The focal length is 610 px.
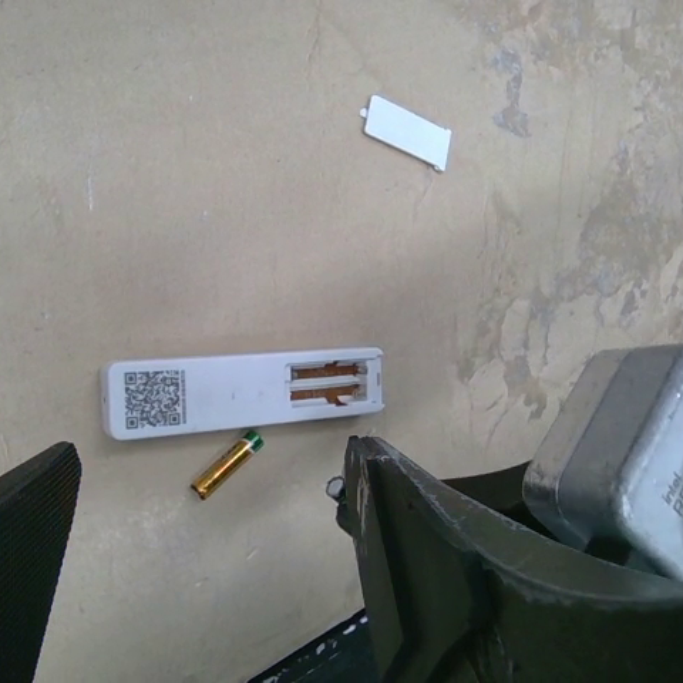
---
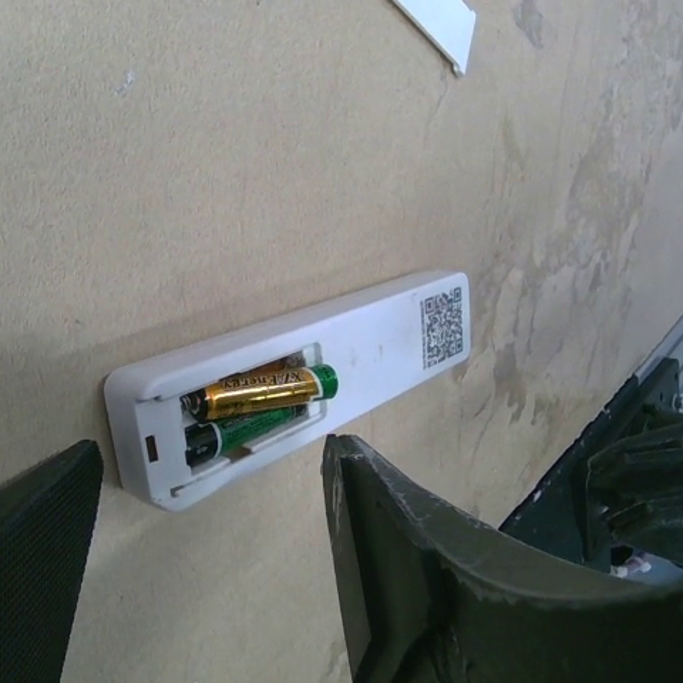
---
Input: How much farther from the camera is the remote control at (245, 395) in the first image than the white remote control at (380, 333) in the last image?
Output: 3.9 inches
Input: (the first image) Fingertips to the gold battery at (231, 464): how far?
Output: roughly 6.4 inches
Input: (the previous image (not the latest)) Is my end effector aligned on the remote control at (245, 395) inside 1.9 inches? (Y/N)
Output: N
